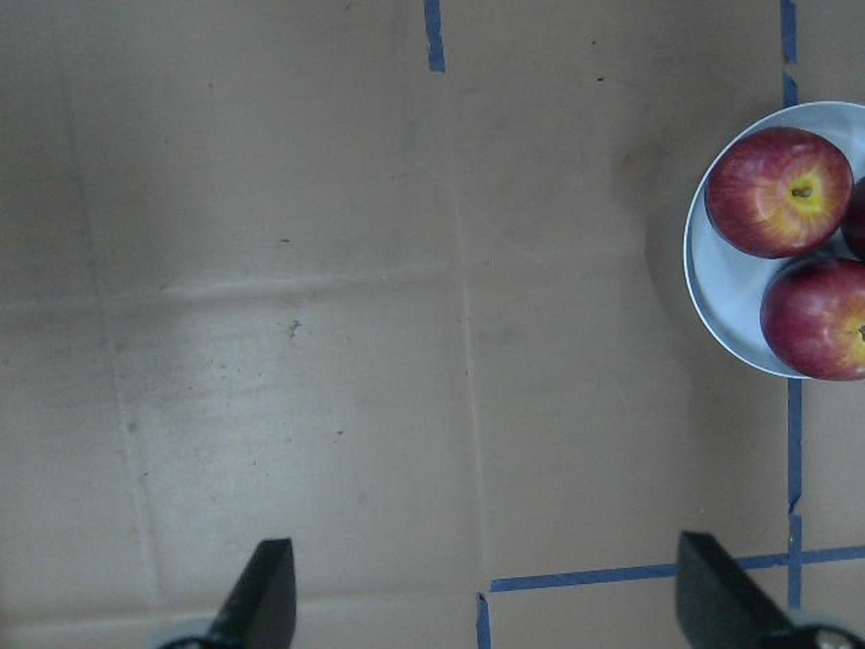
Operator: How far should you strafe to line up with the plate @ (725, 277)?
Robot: Roughly 7.3 inches to the right.
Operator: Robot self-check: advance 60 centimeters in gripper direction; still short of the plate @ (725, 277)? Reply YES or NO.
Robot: NO
